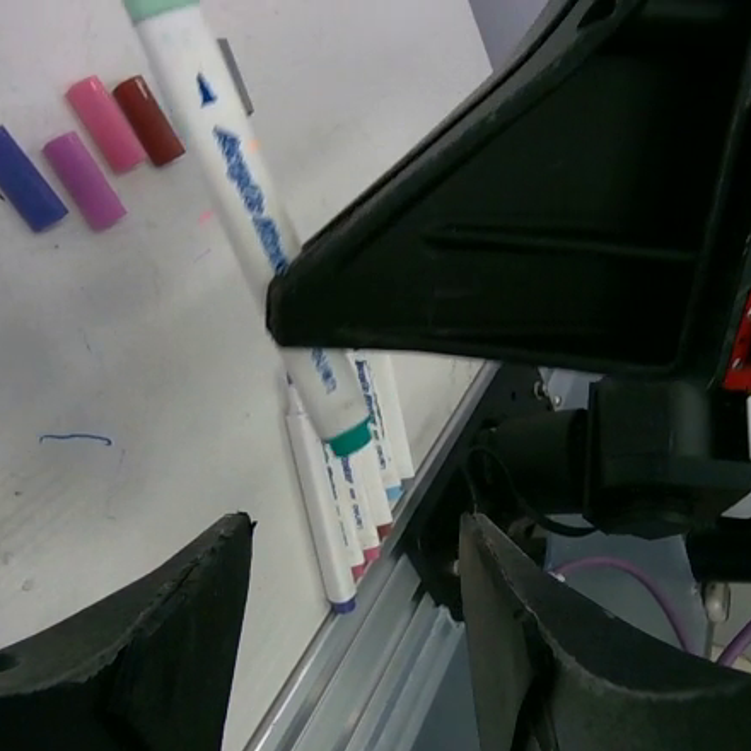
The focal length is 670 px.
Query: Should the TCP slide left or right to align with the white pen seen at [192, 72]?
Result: left
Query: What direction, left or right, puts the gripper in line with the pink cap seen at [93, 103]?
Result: left
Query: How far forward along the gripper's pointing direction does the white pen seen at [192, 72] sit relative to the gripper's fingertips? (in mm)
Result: 41
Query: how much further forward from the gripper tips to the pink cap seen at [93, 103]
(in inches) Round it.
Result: 6
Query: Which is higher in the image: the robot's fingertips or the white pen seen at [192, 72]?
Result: the white pen seen at [192, 72]
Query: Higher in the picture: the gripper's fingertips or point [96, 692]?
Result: the gripper's fingertips
